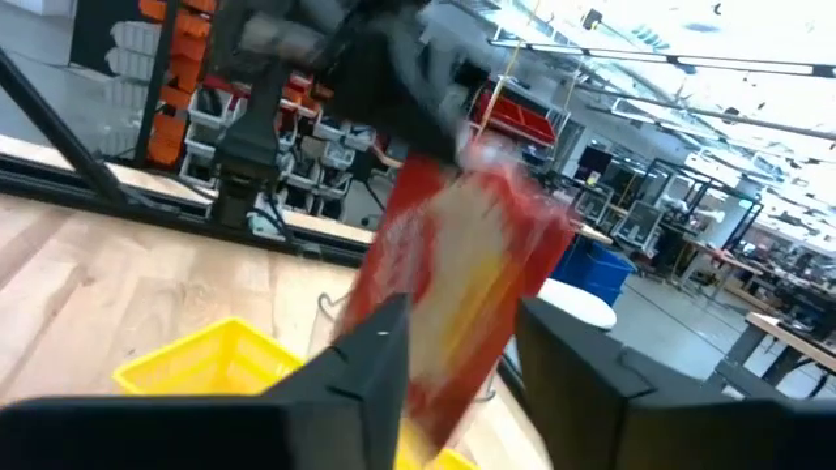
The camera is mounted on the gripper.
**In the picture, would the yellow slotted plastic two-part basket at column 227, row 359 be moved right or left to get to the red snack packet at column 474, row 233?**
right

**If the yellow slotted plastic two-part basket at column 227, row 359 were pushed to the red snack packet at column 474, row 233, would it move closer to the viewer or farther from the viewer?**
closer

**Considering only the image's vertical axis, to reach the red snack packet at column 474, row 233, which way does the yellow slotted plastic two-part basket at column 227, row 359 need to move?**
up

